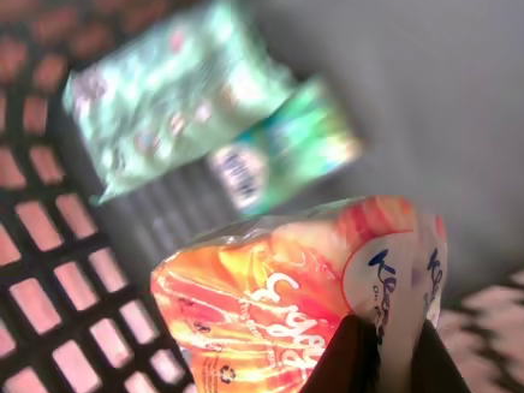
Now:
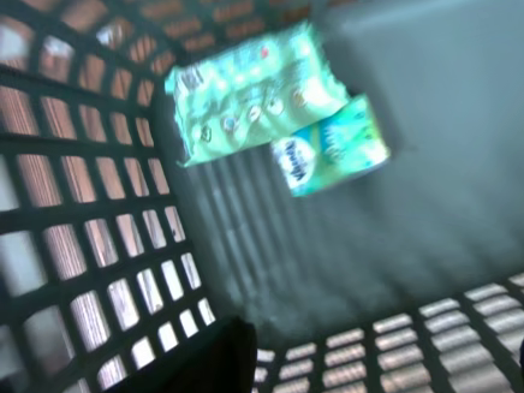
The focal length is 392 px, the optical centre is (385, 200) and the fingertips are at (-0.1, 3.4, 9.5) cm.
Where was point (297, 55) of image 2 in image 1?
[216, 42]
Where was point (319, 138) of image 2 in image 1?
[265, 142]
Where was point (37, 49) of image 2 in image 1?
out of view
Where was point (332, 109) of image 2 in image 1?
[273, 105]
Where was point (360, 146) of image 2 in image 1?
[313, 148]
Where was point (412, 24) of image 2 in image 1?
out of view
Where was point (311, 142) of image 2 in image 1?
[258, 147]
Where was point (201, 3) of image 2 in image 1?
out of view
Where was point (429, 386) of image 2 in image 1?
out of view
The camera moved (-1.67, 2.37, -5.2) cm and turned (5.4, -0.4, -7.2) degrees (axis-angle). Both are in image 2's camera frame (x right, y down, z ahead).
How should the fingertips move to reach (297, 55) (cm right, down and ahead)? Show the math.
In image 1: (216, 42)
Lens distortion: small
With the camera's turn undone = (216, 42) rotated by (-5.4, 0.4, 7.2) degrees = (243, 65)
Shift in x = 243 - 297 = -54 px
Pixels from centre = 243 - 385 = -142 px
Depth = (focal length × move right - pixels from centre × move ahead) / shift = (392 × (-1.67) - (-142) × (-5.2)) / (-54) = (-654.64 - 738.4) / (-54) = -1393.04 / (-54) = 25.8 cm
Right of the camera = (x - centre x) × depth / focal length = (297 - 385) × 25.8 / 392 = -5.8 cm
Down from the camera = (y - centre y) × depth / focal length = (55 - 200) × 25.8 / 392 = -9.5 cm
Offset = (right, down, depth) - fingertips = (-5.8, -9.5, 25.8) - (-0.1, 3.4, 9.5) = (-5.7, -12.9, 16.3) cm
Between the fingers? no
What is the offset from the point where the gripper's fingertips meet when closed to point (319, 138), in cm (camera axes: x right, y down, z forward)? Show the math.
In image 1: (265, 142)
Lens distortion: small
With the camera's turn undone = (265, 142) rotated by (-5.4, 0.4, 7.2) degrees = (275, 165)
Shift in x = 275 - 319 = -44 px
Pixels from centre = 275 - 385 = -110 px
Depth = (focal length × move right - pixels from centre × move ahead) / shift = (392 × (-1.67) - (-110) × (-5.2)) / (-44) = (-654.64 - 572) / (-44) = -1226.64 / (-44) = 27.9 cm
Right of the camera = (x - centre x) × depth / focal length = (319 - 385) × 27.9 / 392 = -4.7 cm
Down from the camera = (y - centre y) × depth / focal length = (138 - 200) × 27.9 / 392 = -4.4 cm
Offset = (right, down, depth) - fingertips = (-4.7, -4.4, 27.9) - (-0.1, 3.4, 9.5) = (-4.6, -7.8, 18.4) cm
Between the fingers? no
